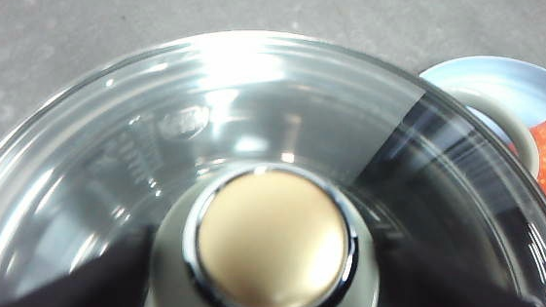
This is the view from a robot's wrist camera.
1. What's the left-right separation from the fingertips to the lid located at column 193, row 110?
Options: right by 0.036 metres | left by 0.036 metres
left by 0.036 metres
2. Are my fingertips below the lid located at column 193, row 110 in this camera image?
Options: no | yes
yes
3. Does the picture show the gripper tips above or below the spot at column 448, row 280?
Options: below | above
above
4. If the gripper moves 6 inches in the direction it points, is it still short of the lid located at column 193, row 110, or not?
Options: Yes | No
No
